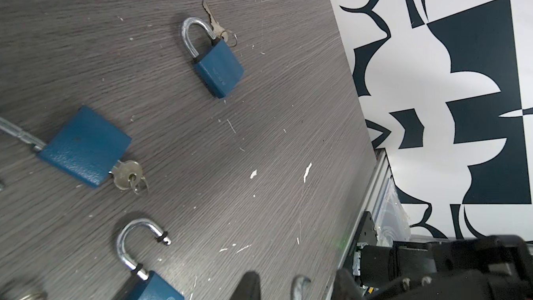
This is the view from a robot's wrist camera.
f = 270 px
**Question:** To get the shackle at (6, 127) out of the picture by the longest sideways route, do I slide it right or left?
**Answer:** right

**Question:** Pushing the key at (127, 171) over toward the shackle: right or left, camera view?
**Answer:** left

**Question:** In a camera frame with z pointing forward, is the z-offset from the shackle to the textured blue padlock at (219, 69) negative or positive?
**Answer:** positive

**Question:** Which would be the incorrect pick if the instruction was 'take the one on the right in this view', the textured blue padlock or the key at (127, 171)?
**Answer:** the key

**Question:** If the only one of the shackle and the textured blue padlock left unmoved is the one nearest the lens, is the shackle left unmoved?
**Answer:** yes

